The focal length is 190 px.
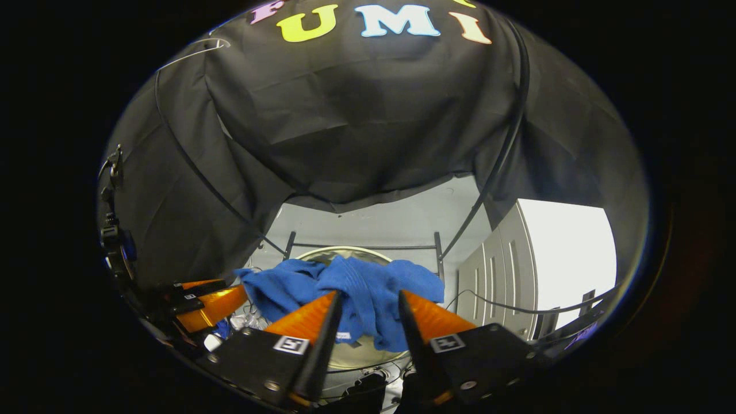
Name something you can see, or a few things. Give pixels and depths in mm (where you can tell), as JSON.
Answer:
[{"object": "white cabinet", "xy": [517, 276], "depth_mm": 296}, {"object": "empty wire hanger", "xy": [195, 52]}, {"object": "garment", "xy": [287, 287]}, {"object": "hamper", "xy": [339, 249]}]

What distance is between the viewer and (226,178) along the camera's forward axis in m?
0.717

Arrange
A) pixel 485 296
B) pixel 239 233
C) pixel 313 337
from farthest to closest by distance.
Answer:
pixel 239 233, pixel 485 296, pixel 313 337

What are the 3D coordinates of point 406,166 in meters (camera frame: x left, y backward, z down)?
(-0.204, -0.972, -0.280)

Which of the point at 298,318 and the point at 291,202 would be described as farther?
the point at 291,202

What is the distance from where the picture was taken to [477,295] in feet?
1.628

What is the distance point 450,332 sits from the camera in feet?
0.264

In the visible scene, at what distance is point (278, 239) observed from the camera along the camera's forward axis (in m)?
1.003

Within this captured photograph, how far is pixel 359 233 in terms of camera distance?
1.008 metres

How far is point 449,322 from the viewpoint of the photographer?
0.091m

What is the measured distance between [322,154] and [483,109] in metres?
0.880

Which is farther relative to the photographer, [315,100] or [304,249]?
[304,249]

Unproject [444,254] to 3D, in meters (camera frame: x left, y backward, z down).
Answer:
(-0.343, -0.780, 0.226)

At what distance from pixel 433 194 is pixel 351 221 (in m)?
0.565

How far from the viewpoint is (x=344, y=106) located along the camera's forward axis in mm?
649

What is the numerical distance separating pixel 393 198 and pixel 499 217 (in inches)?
27.26

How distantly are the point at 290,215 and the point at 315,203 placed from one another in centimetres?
19.3

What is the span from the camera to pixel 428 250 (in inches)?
35.72
